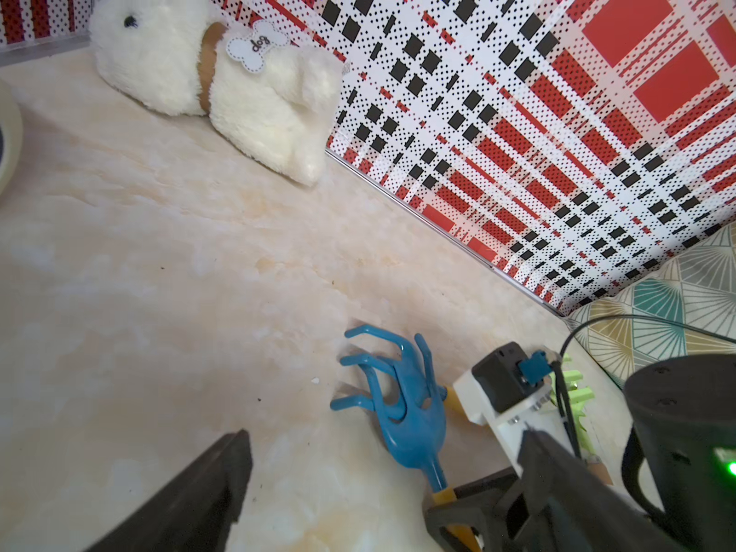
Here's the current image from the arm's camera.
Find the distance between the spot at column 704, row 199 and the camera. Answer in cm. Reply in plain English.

Around 48.6 centimetres.

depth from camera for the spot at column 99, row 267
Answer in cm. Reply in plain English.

Maybe 22.0 centimetres.

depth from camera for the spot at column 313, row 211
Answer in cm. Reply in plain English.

37.6 centimetres or so.

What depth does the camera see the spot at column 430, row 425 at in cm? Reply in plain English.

26.4 centimetres, roughly.

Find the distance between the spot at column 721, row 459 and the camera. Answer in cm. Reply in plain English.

Roughly 10.0 centimetres.

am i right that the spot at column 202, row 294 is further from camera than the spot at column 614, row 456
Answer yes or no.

No.

